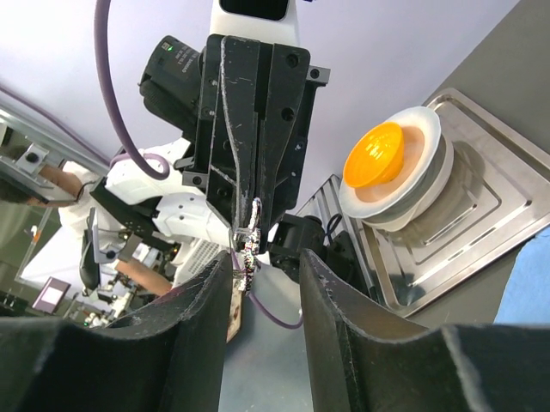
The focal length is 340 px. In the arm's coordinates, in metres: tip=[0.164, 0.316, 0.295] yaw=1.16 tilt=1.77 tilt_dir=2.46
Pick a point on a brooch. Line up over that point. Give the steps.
Brooch: pixel (247, 236)
Where the gripper would land: (266, 254)
Error right in the image ≈ 0.000 m
Error up in the image ≈ 0.004 m
Image right, in the arm's axes = (cos(yaw), sin(yaw)) = (cos(1.16), sin(1.16)) = (0.399, 0.917)
Image up, in the arm's axes = (-sin(yaw), cos(yaw)) = (-0.917, 0.399)
Move = error right × image right + error up × image up = 0.000 × (0.399, 0.917) + 0.004 × (-0.917, 0.399) = (-0.004, 0.002) m
New position = tip + move = (0.164, 0.316) + (-0.004, 0.002) = (0.160, 0.318) m
Distance to move = √((-0.004)² + 0.002²) = 0.004 m
Lined up before moving (within 0.02 m)? 0.004 < 0.02, so yes
